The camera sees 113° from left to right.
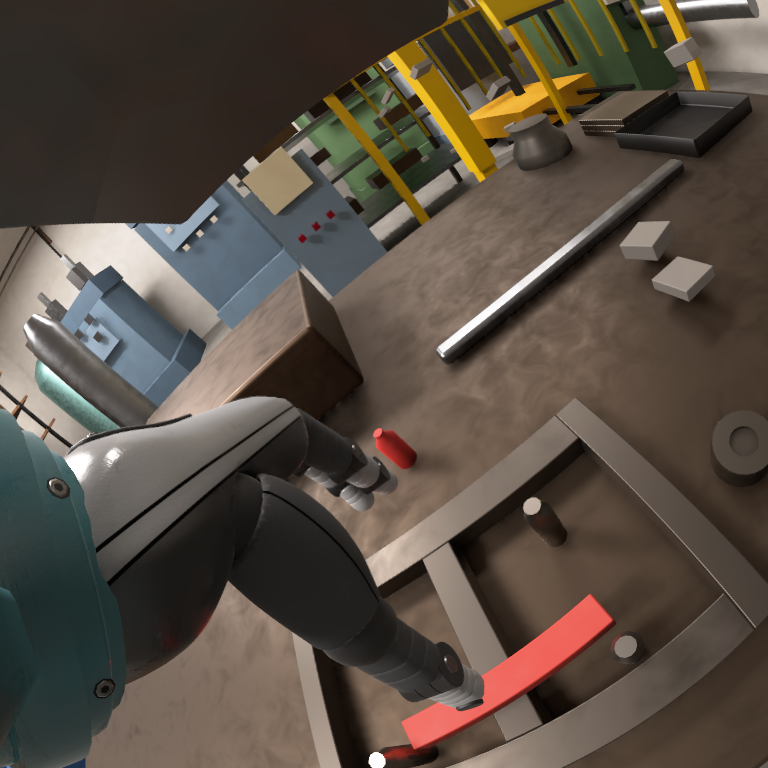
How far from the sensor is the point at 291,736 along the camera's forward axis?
0.38 m

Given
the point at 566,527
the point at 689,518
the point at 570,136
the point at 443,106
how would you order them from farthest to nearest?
1. the point at 443,106
2. the point at 570,136
3. the point at 566,527
4. the point at 689,518

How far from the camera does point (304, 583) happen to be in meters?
0.08

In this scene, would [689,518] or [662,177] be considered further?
[662,177]

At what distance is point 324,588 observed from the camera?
7.8 cm

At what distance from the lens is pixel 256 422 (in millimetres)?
103

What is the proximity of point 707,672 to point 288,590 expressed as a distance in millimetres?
355

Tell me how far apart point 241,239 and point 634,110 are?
220.52 inches

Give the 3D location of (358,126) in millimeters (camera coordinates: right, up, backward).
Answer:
(-203, 2053, -2641)

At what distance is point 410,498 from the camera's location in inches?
21.83

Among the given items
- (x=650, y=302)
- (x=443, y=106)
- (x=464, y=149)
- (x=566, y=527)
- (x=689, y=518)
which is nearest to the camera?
(x=689, y=518)

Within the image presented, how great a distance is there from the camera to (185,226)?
494.0 centimetres

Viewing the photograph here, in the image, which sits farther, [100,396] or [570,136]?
[100,396]

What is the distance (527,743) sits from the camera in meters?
0.23

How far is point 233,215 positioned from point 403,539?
19.237 feet

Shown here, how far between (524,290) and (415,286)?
1.237ft

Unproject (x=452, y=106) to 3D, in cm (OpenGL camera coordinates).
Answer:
(27.7, 112.2, -128.5)

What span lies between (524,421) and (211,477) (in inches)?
19.76

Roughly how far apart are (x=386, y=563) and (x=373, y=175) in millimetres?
3792

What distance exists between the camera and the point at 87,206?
3.5 cm

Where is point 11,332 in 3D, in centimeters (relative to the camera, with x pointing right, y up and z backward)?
(-861.3, 119.1, -603.7)

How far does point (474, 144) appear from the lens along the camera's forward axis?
4.556 feet

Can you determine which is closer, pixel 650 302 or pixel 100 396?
pixel 650 302
